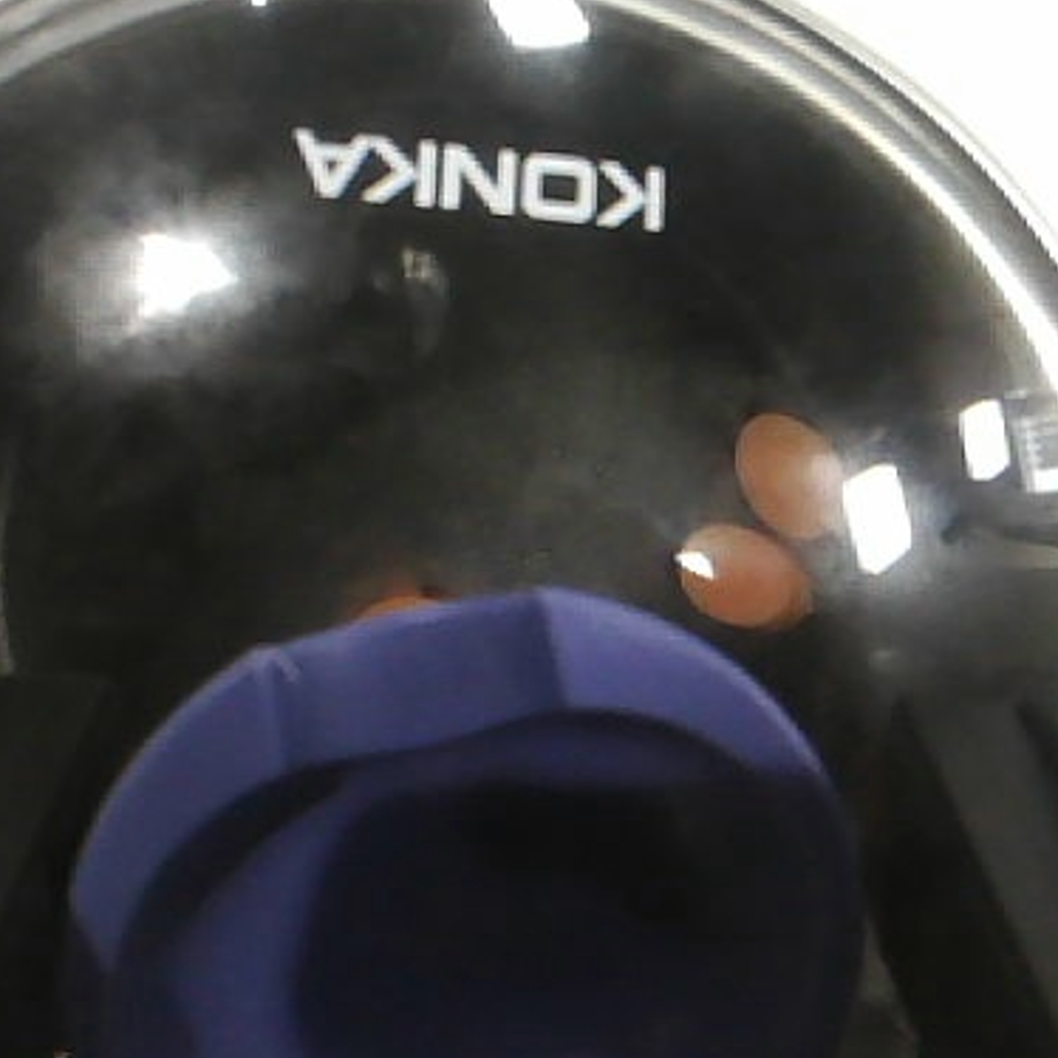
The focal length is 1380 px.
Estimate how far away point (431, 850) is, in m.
0.091
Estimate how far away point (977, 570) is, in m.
0.196
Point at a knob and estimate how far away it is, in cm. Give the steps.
Pixel: (465, 909)
Edges: (72, 896), (858, 896)
Span in pixels = 858 - 72 = 786 px
Real span ≈ 5.2 cm
Distance = focal length · real span / span in pixels = 1380 · 5.2 / 786 = 9.1 cm
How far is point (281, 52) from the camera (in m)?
0.195
